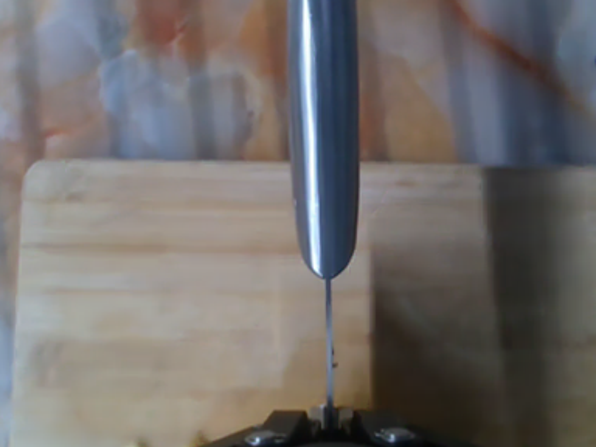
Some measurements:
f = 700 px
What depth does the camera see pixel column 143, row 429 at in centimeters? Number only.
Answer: 30.4
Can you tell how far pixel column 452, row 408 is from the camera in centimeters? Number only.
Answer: 29.0
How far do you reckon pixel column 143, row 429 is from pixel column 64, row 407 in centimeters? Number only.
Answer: 3.6
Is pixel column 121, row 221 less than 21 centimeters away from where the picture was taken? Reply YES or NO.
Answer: NO.
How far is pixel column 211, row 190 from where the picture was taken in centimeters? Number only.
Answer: 31.0
